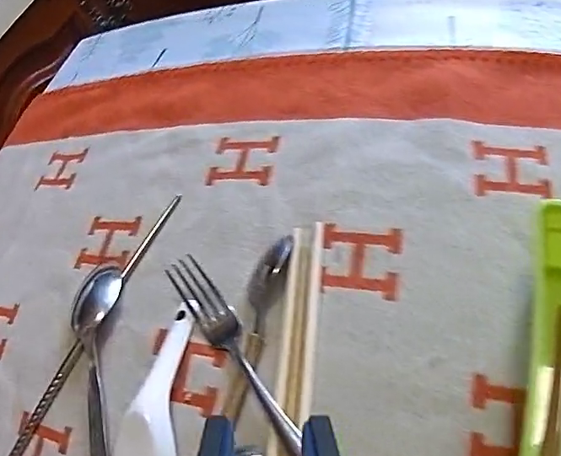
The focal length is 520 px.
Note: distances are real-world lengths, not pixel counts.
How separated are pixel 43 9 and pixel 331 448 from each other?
69.0 cm

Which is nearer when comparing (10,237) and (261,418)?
(261,418)

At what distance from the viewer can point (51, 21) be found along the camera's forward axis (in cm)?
61.9

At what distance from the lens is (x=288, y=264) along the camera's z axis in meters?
0.290

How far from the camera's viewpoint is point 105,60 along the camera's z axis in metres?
0.517

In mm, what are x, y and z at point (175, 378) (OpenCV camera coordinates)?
(-58, 81, 270)

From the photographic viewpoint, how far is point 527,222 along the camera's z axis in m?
0.262

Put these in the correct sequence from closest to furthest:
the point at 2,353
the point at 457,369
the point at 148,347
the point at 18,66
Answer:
1. the point at 457,369
2. the point at 148,347
3. the point at 2,353
4. the point at 18,66

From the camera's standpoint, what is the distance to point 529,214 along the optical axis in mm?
265

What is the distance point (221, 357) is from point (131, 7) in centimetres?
68.7

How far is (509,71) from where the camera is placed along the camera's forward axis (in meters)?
0.331

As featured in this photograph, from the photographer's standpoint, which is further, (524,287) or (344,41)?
(344,41)

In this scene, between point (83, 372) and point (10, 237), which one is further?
point (10, 237)

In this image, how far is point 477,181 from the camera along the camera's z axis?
0.940 ft

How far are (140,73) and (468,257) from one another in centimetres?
34.2

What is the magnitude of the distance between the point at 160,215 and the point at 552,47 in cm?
31.8

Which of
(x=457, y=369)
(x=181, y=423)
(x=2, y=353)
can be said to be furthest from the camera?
(x=2, y=353)

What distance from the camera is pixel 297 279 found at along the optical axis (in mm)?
281

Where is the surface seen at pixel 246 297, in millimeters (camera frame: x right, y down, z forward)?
(-19, 39, 288)

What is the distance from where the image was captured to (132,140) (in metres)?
0.406

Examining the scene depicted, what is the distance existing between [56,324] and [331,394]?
19.3cm

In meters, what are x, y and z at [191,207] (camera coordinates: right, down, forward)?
(-0.058, -0.014, 0.339)

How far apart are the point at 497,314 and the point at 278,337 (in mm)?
114
